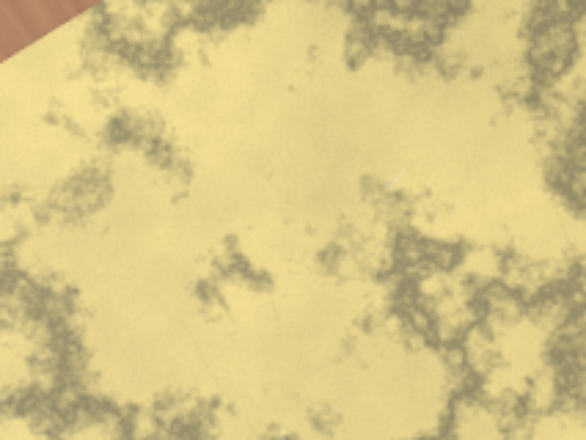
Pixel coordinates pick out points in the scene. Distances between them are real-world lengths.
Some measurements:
A straight line from the spot at (378, 221) to the spot at (67, 433) would be 108 mm long.
From where the picture was taken, the spot at (67, 433) is about 344 mm away.
In this image, the depth of the spot at (378, 221) is roughly 338 mm.
Measured from the camera, the spot at (540, 292) is 343 mm away.
In this image, the depth of the spot at (535, 314) is roughly 344 mm.
